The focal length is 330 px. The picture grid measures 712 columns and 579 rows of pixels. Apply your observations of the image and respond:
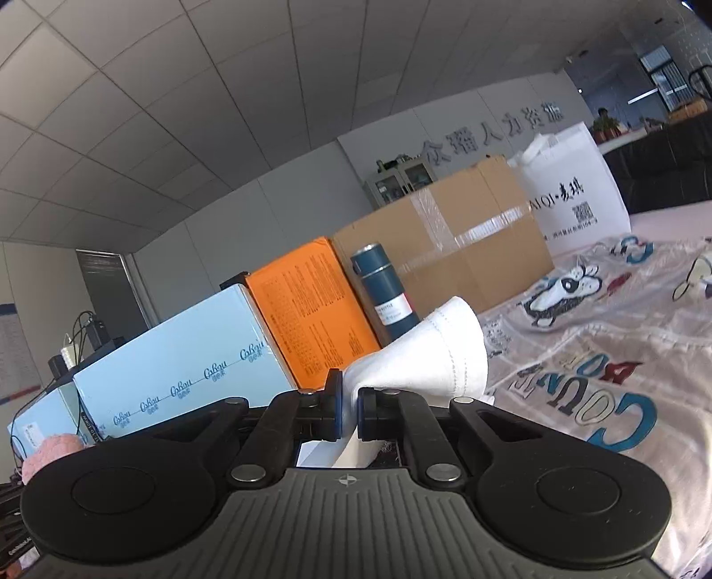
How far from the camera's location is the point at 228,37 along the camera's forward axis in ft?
5.100

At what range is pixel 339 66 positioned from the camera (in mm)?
2465

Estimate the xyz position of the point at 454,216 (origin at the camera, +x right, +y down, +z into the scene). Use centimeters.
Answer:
(21.7, -15.9, 62.4)

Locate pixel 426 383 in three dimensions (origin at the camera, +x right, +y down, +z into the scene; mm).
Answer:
(32, 34, 123)

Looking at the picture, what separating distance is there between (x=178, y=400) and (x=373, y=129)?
4289 mm

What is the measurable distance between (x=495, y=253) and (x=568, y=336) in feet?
1.044

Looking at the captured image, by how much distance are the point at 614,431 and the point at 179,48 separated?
2.378 meters

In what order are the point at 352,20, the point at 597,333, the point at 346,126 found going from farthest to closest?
1. the point at 346,126
2. the point at 352,20
3. the point at 597,333

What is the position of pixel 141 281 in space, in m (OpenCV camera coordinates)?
(-2.880, -0.218, 4.069)

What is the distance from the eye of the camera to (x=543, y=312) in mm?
432

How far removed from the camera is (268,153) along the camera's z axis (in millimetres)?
3616

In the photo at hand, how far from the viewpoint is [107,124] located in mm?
1643

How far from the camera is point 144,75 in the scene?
1.467m

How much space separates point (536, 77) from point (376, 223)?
5756 mm

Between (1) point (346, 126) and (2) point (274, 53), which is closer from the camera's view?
(2) point (274, 53)

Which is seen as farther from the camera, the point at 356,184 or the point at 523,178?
the point at 356,184

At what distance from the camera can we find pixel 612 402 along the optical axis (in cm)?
18.3

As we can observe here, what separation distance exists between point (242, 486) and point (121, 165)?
309.7 cm

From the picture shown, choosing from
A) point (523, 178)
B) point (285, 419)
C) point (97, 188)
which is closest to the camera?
point (285, 419)

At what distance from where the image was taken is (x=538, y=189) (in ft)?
2.067

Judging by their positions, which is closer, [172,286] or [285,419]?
[285,419]

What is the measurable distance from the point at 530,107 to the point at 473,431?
5763 mm

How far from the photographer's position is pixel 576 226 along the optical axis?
2.032 feet
